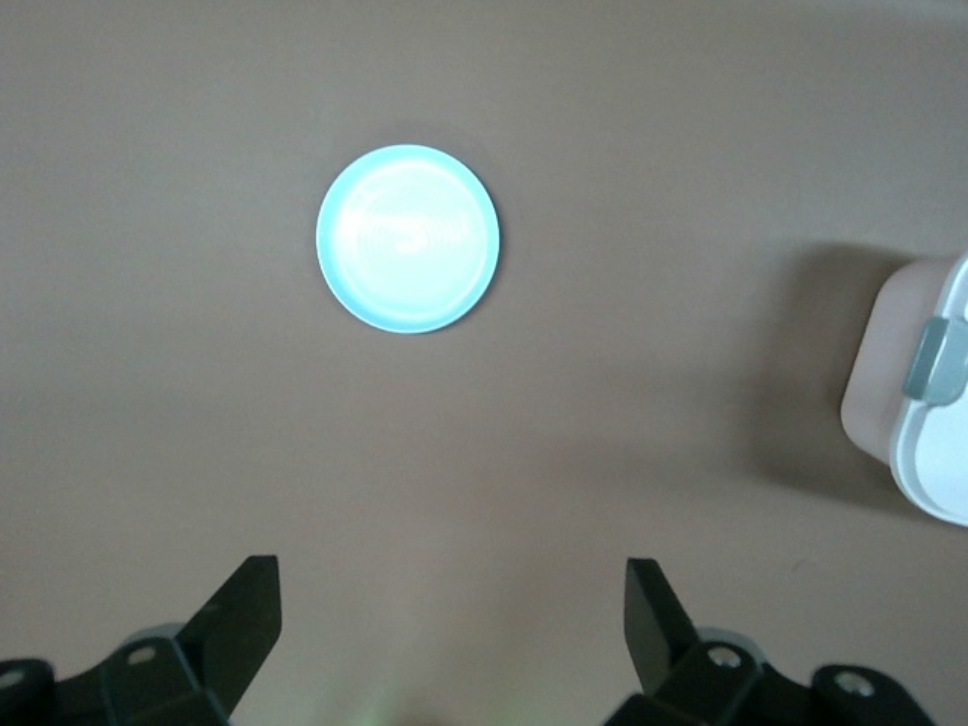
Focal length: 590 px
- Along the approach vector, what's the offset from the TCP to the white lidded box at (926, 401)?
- 11.0 in forward.
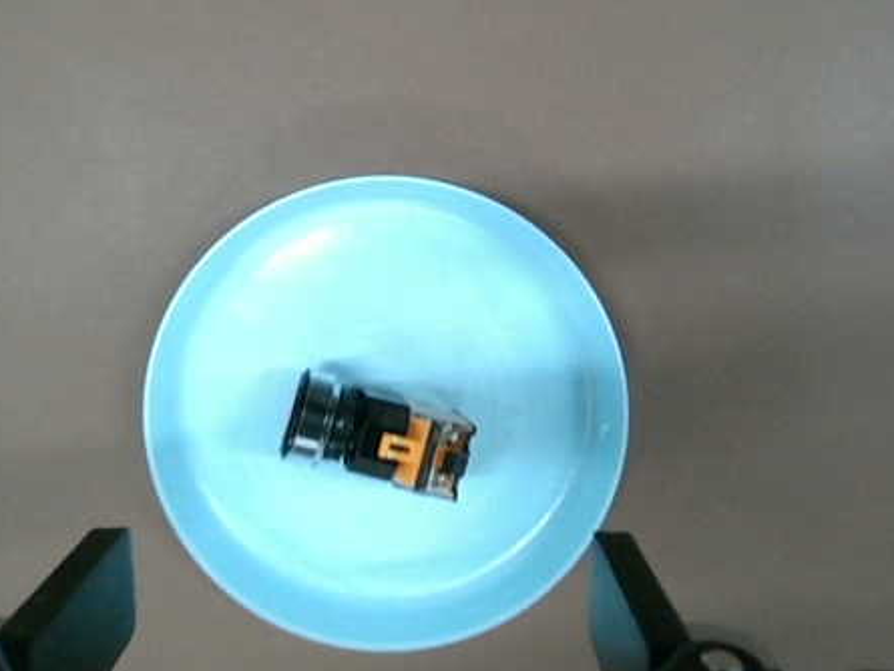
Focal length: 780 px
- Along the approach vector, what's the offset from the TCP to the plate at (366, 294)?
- 5.7 in forward.
